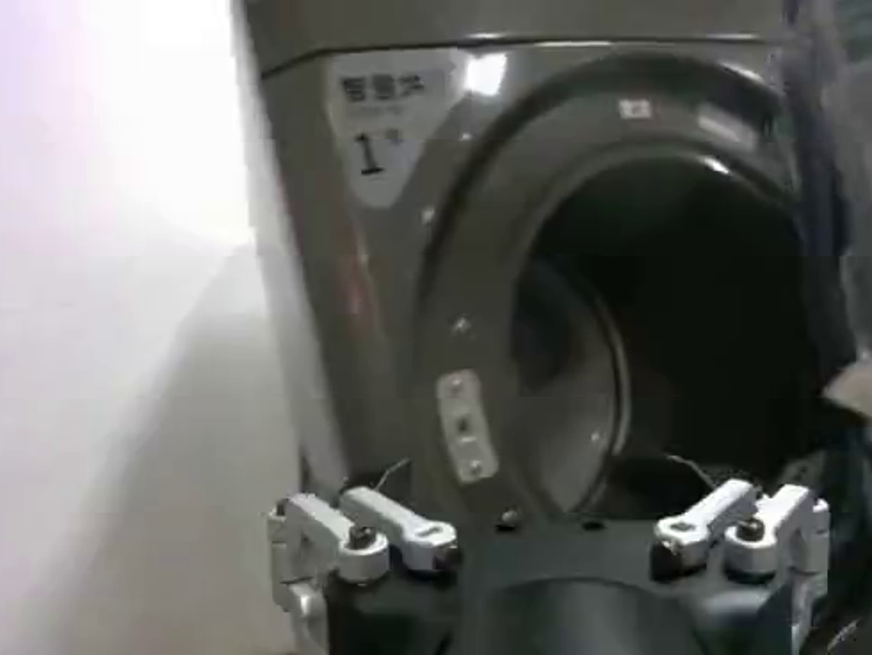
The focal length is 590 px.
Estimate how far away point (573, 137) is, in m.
0.50
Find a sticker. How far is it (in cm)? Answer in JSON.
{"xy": [394, 95], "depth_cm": 44.5}
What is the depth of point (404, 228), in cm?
43.6
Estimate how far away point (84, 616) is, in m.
0.95
